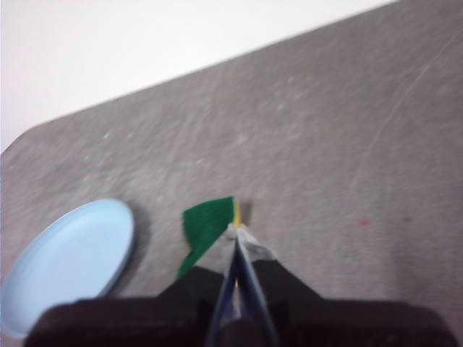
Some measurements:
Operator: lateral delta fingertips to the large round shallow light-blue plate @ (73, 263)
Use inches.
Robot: Left 8.8 inches.
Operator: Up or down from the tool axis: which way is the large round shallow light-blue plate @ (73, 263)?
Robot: Down.
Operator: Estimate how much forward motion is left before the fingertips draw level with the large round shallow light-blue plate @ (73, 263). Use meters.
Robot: 0.257 meters.
